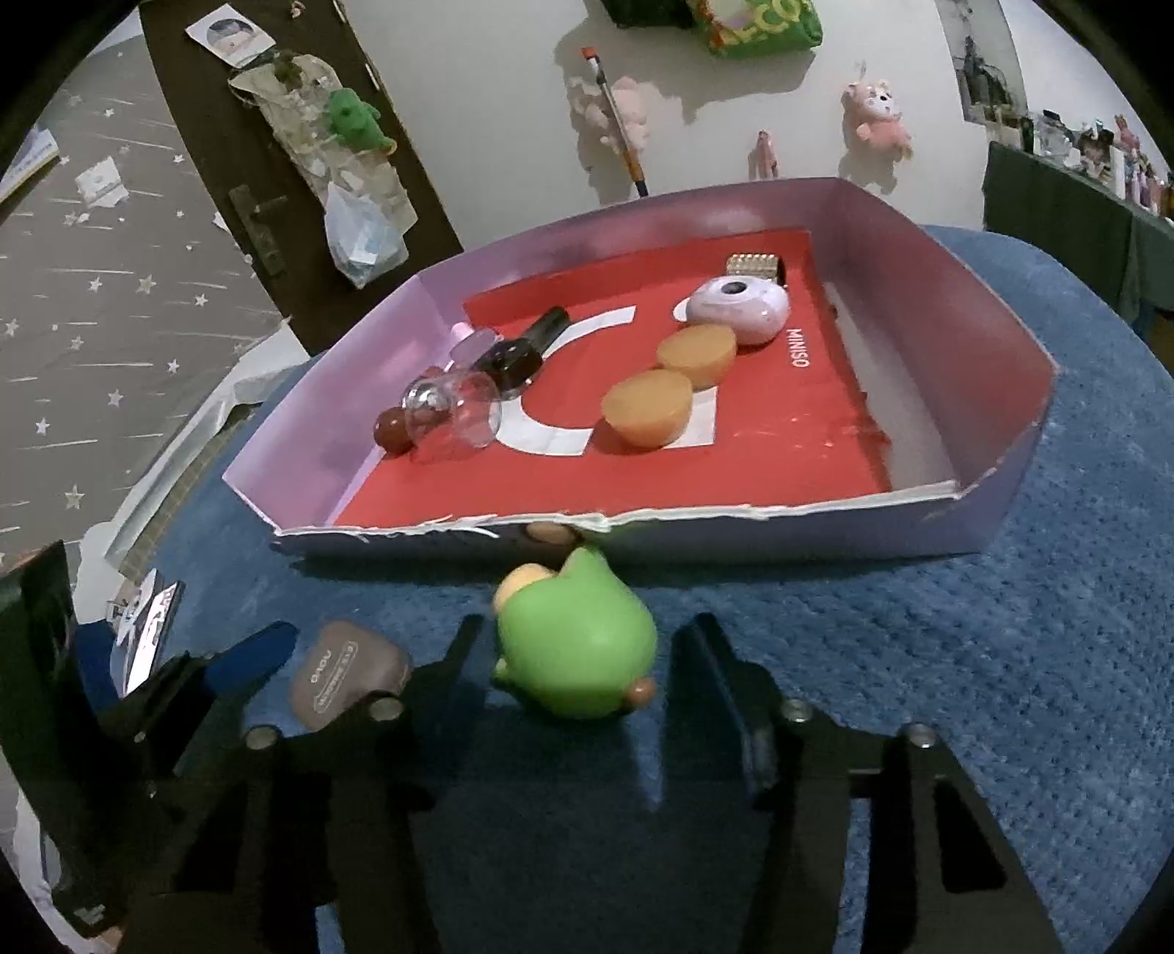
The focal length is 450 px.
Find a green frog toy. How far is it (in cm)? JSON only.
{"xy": [577, 650], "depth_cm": 10.3}
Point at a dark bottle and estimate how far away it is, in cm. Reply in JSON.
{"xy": [518, 357], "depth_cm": 23.9}
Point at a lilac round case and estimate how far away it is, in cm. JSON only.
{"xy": [738, 309], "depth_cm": 18.9}
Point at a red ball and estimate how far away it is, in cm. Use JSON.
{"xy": [393, 431], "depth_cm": 23.8}
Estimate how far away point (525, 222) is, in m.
1.282
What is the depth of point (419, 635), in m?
0.161
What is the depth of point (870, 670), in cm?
9.9
